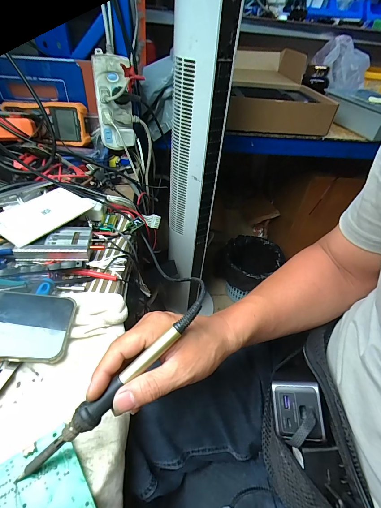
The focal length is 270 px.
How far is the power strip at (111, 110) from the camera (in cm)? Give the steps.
Edges: (109, 53), (117, 150)
Physical size parallel to the image plane ~ 20.1 cm
Apparent size = sqrt((117 - 109)**2 + (150 - 53)**2) = 97 px
Depth = focal length * physical size / apparent size = 270 * 20.1 / 97 = 55.9 cm
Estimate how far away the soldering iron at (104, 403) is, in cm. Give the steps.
Edges: (200, 297), (32, 474)
Physical size parallel to the image plane ~ 21.4 cm
Apparent size = sqrt((200 - 32)**2 + (474 - 297)**2) = 244 px
Depth = focal length * physical size / apparent size = 270 * 21.4 / 244 = 23.7 cm
